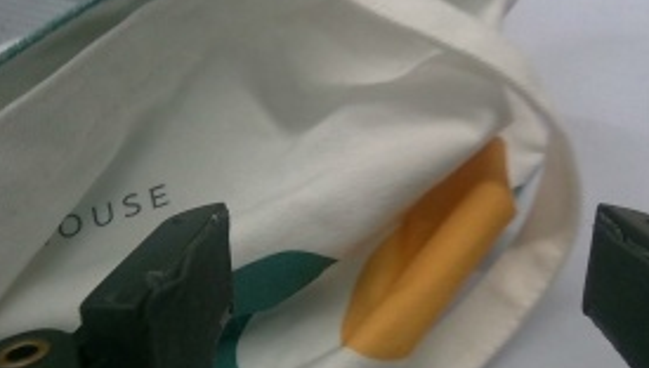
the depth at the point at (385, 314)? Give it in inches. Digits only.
6.0
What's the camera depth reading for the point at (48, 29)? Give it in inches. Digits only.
5.8
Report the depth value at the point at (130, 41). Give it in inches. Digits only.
6.4
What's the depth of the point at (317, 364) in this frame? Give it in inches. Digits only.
6.0
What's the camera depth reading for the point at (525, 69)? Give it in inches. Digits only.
5.8
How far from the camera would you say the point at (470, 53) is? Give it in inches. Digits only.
6.0
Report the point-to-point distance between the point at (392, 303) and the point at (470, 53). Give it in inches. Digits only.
3.1
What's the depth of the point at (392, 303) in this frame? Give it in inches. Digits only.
6.1
